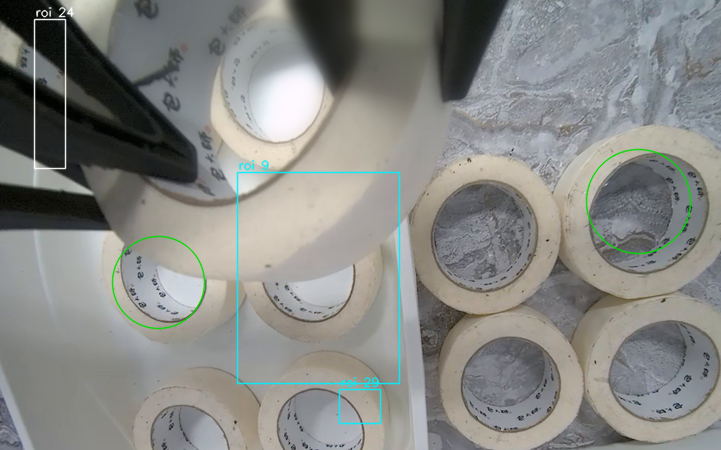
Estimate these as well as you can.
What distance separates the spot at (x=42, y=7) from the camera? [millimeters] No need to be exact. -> 109 mm or so.
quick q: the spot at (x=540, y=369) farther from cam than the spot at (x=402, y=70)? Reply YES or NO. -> YES
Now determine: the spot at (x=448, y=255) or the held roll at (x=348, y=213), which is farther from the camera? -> The spot at (x=448, y=255) is more distant.
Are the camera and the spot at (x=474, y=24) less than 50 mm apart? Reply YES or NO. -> NO
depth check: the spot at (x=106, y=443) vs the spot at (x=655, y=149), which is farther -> It's the spot at (x=106, y=443).
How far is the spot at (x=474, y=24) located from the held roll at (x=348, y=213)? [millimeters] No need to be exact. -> It's about 44 mm.
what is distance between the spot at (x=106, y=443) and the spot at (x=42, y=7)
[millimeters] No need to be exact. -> They're about 375 mm apart.
